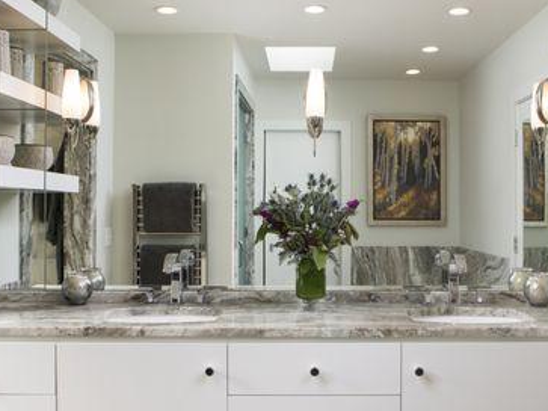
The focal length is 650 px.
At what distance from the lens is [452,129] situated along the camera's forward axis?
2.63 meters

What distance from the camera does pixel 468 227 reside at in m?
2.59

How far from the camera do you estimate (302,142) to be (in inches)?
103

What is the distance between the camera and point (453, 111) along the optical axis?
263cm

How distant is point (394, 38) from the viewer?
2.68 m

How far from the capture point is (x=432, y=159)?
2.63 m

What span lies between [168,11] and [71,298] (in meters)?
1.24

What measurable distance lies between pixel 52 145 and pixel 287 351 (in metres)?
1.35

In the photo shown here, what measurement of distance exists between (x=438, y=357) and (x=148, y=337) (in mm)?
931

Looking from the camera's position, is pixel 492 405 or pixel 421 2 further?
pixel 421 2

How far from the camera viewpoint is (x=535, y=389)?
2010mm

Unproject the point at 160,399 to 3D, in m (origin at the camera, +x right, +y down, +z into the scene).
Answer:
(-0.36, 0.62, 2.10)

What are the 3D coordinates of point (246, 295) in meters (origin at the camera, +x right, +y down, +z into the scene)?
(-0.11, 0.36, 2.64)

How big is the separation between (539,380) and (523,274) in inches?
25.5

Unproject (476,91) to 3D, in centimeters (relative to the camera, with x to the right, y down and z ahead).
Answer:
(83, -47, 264)

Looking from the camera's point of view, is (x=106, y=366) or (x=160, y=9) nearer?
(x=106, y=366)

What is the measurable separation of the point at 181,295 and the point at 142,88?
87 cm

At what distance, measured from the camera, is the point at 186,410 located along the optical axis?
209cm

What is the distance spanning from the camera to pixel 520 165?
2.60 m

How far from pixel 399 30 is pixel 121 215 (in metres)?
1.38

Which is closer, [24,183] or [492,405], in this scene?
[492,405]
